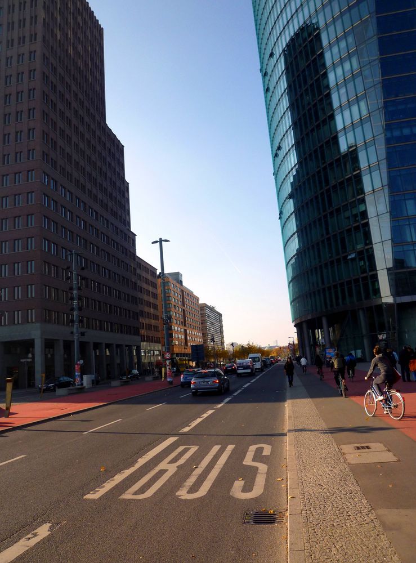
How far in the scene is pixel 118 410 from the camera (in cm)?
1988

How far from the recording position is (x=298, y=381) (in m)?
32.0

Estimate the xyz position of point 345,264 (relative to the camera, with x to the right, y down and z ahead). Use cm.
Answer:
(1790, -216, 5638)

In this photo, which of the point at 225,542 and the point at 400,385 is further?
the point at 400,385

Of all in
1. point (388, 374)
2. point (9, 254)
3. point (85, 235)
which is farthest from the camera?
point (85, 235)

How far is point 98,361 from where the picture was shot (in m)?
77.1

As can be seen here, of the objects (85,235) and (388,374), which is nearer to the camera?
(388,374)

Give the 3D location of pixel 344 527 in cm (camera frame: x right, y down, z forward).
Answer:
(146, 262, 462)

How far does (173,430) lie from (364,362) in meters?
45.1

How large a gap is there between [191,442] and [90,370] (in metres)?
63.8

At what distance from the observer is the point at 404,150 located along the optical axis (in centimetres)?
4947

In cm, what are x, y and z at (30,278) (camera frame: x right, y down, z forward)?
(-2382, -42, 5834)

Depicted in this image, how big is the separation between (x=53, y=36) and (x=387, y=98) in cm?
5480

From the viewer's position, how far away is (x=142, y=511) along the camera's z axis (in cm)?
576

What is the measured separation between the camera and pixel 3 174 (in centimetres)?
6259

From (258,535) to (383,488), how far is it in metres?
2.02

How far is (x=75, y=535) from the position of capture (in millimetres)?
5066

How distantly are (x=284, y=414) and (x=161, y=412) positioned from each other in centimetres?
528

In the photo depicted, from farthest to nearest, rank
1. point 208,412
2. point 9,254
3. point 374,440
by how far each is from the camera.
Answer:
point 9,254, point 208,412, point 374,440

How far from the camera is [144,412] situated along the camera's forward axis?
18.0 metres

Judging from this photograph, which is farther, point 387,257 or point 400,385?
point 387,257

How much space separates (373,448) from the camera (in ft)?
26.8

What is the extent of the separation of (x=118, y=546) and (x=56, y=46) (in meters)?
83.9
